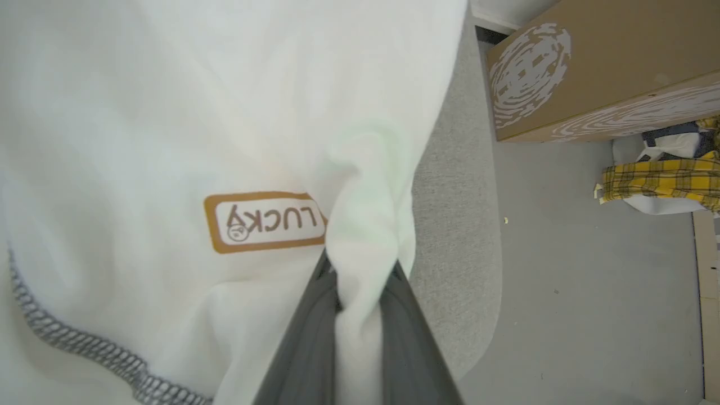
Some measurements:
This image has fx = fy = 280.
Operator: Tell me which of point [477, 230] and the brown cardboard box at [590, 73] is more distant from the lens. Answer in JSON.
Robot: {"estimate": "brown cardboard box at [590, 73]"}
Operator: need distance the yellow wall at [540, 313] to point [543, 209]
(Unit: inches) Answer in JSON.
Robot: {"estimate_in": null}
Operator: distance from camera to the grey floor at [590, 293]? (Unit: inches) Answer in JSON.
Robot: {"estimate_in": 31.9}
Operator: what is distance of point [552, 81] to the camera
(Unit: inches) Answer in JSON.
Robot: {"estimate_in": 22.3}
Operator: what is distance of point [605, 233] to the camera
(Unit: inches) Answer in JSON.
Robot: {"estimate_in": 34.0}
